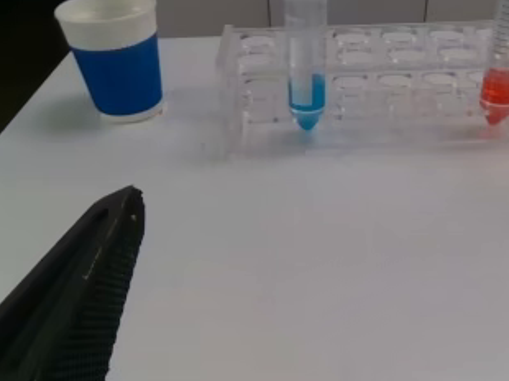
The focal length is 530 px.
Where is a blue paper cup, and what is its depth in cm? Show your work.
Pixel: (117, 69)
Opposite edges: (76, 59), (156, 53)
Span in the image = sqrt((156 - 76)**2 + (59 - 53)**2) = 80 px
Real span ~ 6.2 cm
Distance from the camera = focal length * real span / span in the image = 530 * 6.2 / 80 = 41.1 cm
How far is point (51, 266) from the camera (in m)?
0.089
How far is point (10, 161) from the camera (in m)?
0.420
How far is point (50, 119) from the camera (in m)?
0.470
